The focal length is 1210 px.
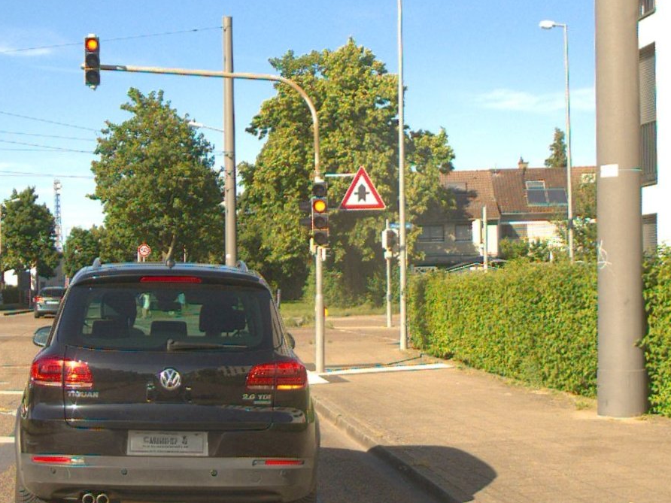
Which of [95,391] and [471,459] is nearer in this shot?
[95,391]

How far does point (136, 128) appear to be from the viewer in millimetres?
70152

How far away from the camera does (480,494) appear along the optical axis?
869cm

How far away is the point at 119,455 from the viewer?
6742 mm

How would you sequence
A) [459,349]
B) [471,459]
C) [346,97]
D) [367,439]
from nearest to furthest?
1. [471,459]
2. [367,439]
3. [459,349]
4. [346,97]

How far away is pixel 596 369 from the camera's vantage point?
1531cm

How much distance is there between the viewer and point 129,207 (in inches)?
2705

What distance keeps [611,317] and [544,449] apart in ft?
9.79

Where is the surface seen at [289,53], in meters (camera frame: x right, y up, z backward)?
(-2.55, 10.34, -66.92)

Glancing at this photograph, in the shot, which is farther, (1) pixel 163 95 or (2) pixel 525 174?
(2) pixel 525 174

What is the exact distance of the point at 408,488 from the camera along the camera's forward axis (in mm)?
9649

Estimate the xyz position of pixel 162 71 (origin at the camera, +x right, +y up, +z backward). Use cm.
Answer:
(-308, 308, -2166)

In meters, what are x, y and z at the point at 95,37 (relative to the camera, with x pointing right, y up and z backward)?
(-4.21, 3.60, -21.19)

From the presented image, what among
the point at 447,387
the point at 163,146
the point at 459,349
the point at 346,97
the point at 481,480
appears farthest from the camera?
the point at 163,146

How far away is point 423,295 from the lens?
24.3m

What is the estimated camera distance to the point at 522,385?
57.3 feet

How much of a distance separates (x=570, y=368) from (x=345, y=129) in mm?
39091

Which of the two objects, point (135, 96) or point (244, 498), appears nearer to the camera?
point (244, 498)

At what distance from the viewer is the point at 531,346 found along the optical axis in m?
17.3

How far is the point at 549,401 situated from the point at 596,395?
0.63 m

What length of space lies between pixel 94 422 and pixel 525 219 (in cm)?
7119

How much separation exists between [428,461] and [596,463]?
1.33 m

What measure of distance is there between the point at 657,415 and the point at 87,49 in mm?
12197
